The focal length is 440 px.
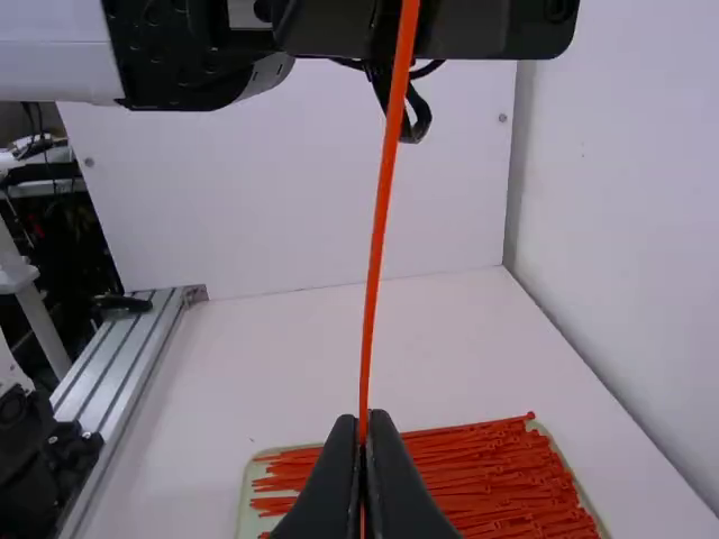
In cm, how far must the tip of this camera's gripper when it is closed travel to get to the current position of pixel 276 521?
45.2

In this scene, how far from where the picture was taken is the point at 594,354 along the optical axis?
0.671m

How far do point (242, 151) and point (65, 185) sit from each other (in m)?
1.075

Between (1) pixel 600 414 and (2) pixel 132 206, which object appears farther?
(2) pixel 132 206

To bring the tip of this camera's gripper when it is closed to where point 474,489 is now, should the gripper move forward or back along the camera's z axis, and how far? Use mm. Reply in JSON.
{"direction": "forward", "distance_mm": 386}

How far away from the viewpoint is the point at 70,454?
502mm

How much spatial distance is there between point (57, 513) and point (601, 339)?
716 millimetres

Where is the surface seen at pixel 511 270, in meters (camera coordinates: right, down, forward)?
(0.319, -0.010, 0.933)

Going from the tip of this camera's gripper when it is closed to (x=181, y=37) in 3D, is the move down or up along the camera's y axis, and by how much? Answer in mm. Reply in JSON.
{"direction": "up", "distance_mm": 129}

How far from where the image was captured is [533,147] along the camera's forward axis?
800 mm

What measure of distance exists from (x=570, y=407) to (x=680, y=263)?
0.742ft

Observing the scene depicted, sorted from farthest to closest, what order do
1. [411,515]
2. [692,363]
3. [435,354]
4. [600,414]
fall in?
[435,354] → [600,414] → [692,363] → [411,515]

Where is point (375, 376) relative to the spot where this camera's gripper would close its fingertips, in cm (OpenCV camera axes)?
(2.1, 11.8, 56.5)

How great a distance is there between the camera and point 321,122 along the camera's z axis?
0.756m

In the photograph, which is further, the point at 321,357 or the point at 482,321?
the point at 482,321

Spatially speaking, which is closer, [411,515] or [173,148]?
[411,515]

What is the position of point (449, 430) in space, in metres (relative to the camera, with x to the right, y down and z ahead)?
(0.111, 0.196, 0.551)

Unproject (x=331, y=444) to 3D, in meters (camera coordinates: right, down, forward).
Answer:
(-0.005, 0.029, 0.076)

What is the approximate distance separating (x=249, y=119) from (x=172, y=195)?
0.647ft

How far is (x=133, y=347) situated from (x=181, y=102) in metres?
0.619

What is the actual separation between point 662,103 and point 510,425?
0.417 metres

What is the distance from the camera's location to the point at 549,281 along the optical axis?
0.788 metres

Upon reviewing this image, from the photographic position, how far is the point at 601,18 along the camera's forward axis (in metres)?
0.580

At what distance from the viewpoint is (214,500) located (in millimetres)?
500

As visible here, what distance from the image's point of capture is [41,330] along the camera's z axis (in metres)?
1.100

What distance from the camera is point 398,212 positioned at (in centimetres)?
84.8

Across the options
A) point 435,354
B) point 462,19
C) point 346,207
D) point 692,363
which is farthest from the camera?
point 346,207
